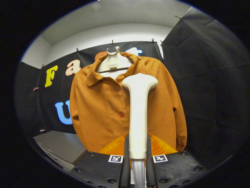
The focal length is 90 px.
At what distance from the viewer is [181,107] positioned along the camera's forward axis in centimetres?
27.5

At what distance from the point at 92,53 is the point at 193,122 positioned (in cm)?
136.6

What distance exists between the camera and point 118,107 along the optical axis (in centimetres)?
28.3

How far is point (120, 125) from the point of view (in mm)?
274

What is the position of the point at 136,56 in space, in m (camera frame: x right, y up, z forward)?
(0.040, 0.165, 0.302)

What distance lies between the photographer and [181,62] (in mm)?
648

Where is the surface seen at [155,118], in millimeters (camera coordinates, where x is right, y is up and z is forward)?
(101, -96, 265)

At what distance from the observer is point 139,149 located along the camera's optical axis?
9.5 centimetres

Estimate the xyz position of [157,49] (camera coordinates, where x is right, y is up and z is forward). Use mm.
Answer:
(428, 734, 985)

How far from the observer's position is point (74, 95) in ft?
1.058

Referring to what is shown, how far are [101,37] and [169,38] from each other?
37.30 inches

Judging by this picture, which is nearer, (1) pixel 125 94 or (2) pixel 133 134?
(2) pixel 133 134

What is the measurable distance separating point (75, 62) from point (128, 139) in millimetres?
1143

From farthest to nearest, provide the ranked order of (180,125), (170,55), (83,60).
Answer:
(83,60)
(170,55)
(180,125)

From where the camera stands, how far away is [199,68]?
43.3cm

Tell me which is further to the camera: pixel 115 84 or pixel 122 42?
pixel 122 42

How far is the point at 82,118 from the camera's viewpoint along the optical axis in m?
0.289

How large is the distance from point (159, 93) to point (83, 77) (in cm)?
31.9

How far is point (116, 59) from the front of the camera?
1.120 feet

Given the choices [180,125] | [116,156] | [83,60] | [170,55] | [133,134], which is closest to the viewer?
[116,156]

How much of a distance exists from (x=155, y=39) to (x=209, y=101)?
1.237m

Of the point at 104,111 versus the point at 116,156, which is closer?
the point at 116,156

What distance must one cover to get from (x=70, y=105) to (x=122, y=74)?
0.852 feet
